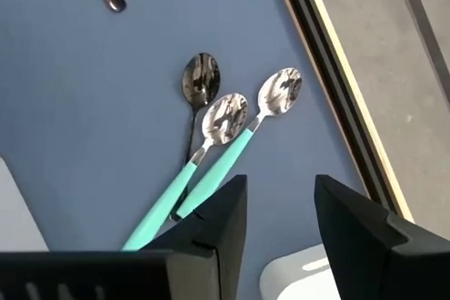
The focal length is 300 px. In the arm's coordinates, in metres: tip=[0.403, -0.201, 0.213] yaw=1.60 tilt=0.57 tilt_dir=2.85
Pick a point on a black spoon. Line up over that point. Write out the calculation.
Black spoon: at (198, 78)
Going straight down, the gripper lands at: (230, 193)
Gap right in the picture ≈ -0.038 m
Gap up in the picture ≈ 0.114 m
Picture right, in the arm's axes = (cos(yaw), sin(yaw)) = (cos(1.60), sin(1.60)) = (-0.029, 1.000)
Picture up, in the arm's axes = (-sin(yaw), cos(yaw)) = (-1.000, -0.029)
Move = gap right × picture right + gap up × picture up = -0.038 × (-0.029, 1.000) + 0.114 × (-1.000, -0.029) = (-0.113, -0.041) m
Target = tip + move = (0.403, -0.201) + (-0.113, -0.041) = (0.290, -0.242) m
Distance to move = √((-0.113)² + (-0.041)²) = 0.120 m
Lined up before the move (within 0.02 m)? 0.120 ≥ 0.02, so no
